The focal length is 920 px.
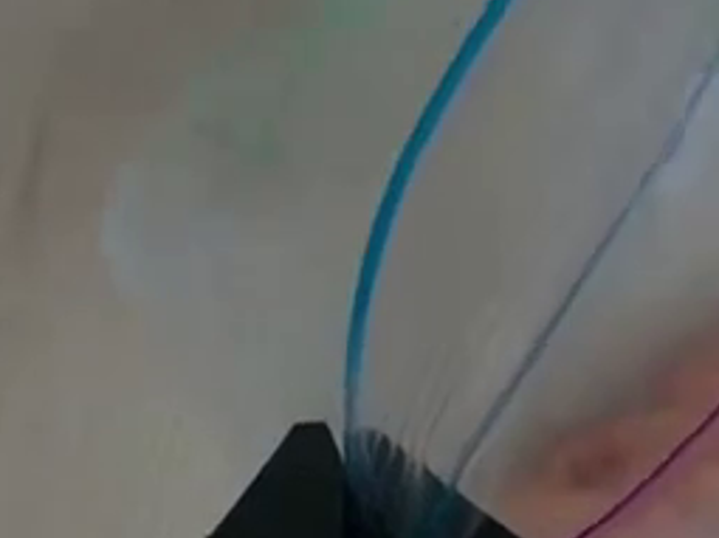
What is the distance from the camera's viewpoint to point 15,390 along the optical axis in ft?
0.733

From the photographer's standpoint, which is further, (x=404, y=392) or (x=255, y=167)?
(x=404, y=392)

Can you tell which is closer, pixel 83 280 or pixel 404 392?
pixel 83 280

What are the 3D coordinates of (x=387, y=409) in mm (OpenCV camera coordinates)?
(7, 39, 252)

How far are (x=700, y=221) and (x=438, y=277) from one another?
7.7 centimetres

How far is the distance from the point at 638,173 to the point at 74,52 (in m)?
0.150

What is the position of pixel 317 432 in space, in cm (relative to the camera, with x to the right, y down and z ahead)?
(-0.5, 1.8, 10.0)

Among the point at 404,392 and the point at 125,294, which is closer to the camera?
the point at 125,294

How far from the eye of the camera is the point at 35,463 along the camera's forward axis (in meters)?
0.229

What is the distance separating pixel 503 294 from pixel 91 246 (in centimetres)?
11.0

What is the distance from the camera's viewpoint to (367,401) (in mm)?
250

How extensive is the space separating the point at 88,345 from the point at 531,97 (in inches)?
5.11

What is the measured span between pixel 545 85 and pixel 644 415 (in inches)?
3.92

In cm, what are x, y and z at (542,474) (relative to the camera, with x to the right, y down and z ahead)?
(5.1, 5.9, 26.8)

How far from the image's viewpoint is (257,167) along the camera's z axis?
0.229 metres

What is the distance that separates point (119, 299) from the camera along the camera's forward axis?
0.226 m

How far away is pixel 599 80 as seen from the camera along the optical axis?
0.815 ft

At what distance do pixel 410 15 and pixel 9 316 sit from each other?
124mm

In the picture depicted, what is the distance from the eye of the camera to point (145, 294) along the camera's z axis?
22.8 centimetres

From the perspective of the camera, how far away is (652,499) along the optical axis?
10.57 inches

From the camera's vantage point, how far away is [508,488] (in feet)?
0.878
